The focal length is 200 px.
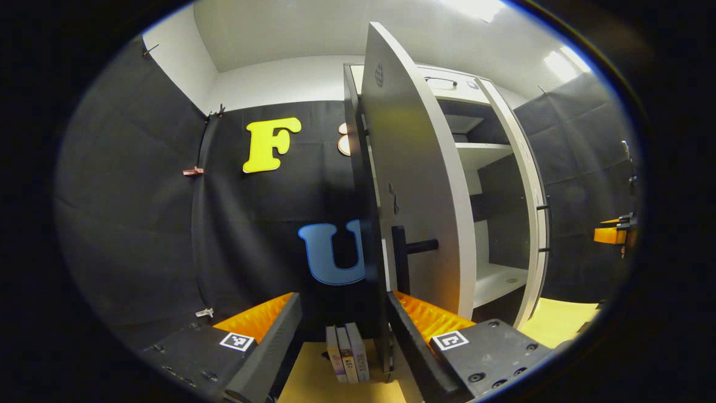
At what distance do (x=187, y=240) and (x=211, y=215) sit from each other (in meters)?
0.170

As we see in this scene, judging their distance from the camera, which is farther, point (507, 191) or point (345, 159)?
point (345, 159)

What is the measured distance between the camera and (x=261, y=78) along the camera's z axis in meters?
0.986

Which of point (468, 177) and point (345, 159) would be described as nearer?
point (468, 177)

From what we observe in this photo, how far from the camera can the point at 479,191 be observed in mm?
701

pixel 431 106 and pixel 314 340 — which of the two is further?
pixel 314 340

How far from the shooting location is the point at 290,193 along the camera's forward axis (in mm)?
778

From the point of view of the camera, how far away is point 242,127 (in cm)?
78.1

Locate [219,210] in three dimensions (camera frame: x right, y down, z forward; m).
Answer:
(-0.584, 0.042, 0.681)

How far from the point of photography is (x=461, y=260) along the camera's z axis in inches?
4.49

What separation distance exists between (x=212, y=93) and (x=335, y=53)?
1.037 m

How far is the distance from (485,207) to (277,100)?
124.9 centimetres

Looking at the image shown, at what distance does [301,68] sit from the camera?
1.060m

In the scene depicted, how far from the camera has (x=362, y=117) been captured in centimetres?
41.8

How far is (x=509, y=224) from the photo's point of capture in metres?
0.557

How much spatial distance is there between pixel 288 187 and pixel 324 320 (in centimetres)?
68.5

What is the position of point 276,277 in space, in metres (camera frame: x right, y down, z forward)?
(-0.331, 0.356, 0.697)
